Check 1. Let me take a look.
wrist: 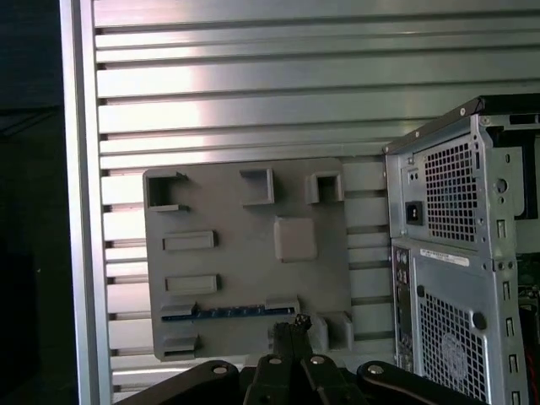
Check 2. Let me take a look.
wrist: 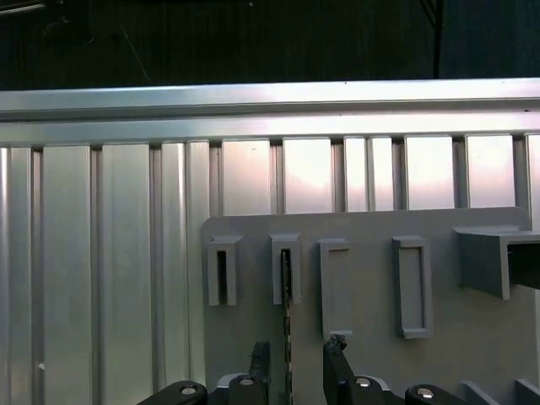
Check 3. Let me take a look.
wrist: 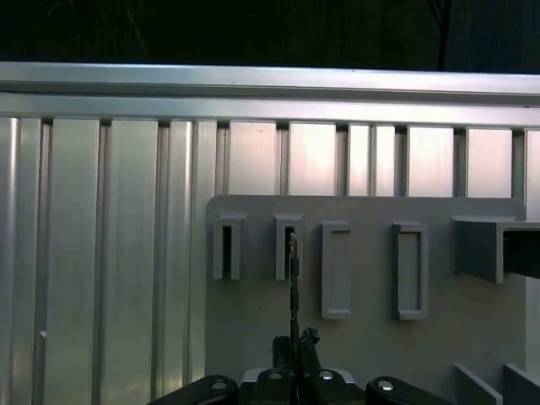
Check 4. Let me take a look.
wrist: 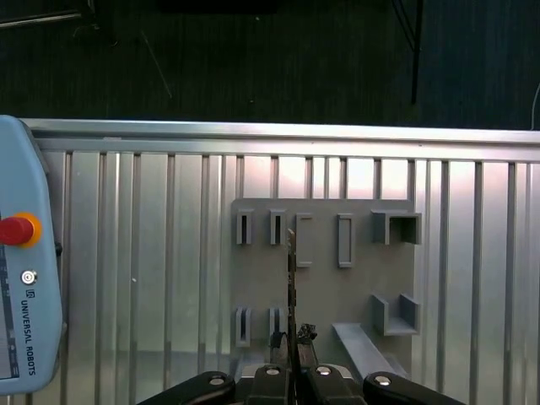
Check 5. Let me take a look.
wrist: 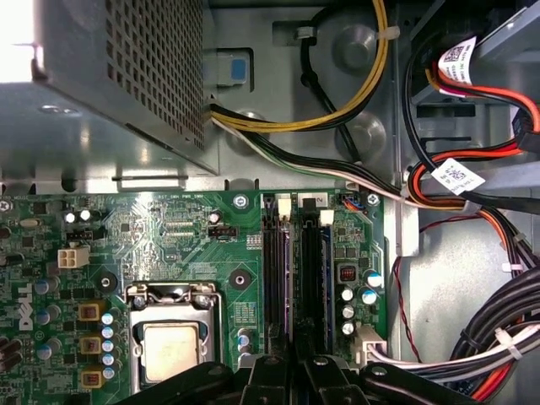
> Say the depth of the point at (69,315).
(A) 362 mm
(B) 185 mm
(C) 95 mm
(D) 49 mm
B
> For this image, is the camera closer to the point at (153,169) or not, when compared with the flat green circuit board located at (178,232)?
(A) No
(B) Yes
B
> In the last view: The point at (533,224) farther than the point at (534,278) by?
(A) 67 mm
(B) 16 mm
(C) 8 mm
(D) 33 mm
A
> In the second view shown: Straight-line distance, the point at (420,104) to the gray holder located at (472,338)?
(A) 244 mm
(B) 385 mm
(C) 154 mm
C
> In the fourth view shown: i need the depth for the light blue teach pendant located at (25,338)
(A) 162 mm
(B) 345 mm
B
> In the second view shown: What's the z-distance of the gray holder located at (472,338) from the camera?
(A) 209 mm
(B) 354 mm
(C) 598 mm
A
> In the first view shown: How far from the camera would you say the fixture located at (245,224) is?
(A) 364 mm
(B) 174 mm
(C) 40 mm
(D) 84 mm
A
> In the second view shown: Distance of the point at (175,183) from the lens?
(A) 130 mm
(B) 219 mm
B
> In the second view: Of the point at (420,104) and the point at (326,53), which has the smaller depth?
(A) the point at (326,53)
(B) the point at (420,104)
B
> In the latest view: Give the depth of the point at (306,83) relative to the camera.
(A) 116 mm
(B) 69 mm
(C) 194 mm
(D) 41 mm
C
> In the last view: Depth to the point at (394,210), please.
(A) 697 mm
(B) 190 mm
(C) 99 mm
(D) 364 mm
B
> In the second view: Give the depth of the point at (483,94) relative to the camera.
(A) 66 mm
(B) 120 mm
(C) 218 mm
C
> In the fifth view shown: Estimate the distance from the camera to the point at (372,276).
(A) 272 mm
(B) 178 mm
B
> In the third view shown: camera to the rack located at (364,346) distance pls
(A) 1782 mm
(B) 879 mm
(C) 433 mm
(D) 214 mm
D
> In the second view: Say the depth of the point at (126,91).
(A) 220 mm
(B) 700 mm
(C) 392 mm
A
